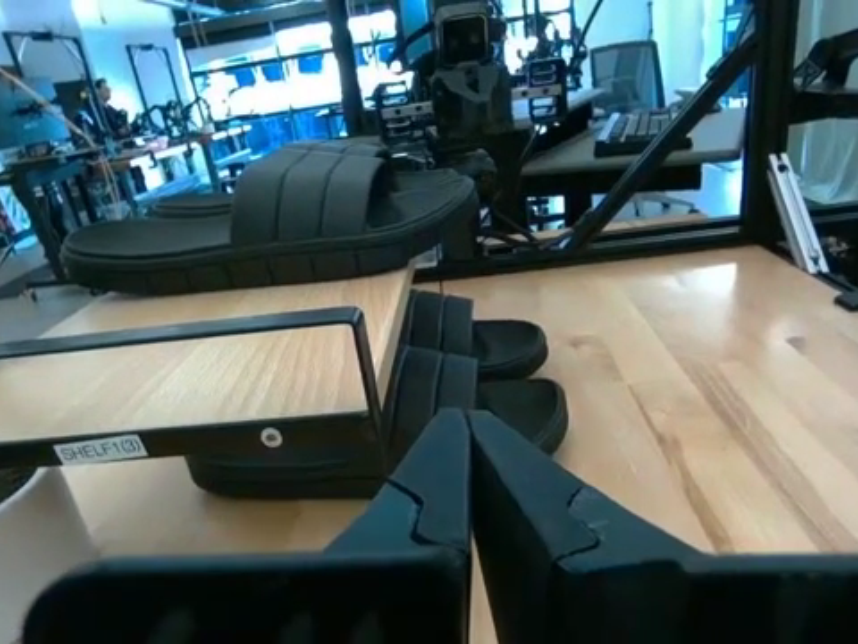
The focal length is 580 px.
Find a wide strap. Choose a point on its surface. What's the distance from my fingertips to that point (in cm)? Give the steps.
Where the fingertips would meet: pixel (466, 429), depth ≈ 11.0 cm
Wide strap: pixel (306, 190), depth ≈ 28.5 cm
Forward = object depth - fingertip depth = 28.5 - 11.0 = 17.5 cm
Right of the fingertips ≈ -6.2 cm
Down from the fingertips ≈ -8.7 cm
Straight-line distance = sqrt(forward^2 + right^2 + down^2) = sqrt(17.5^2 + (-6.2)^2 + (-8.7)^2) = 20.5 cm
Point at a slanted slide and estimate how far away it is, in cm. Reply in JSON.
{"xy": [333, 217], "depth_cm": 27.9}
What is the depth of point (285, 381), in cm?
20.1
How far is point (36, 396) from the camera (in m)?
0.222
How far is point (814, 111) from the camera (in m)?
0.683
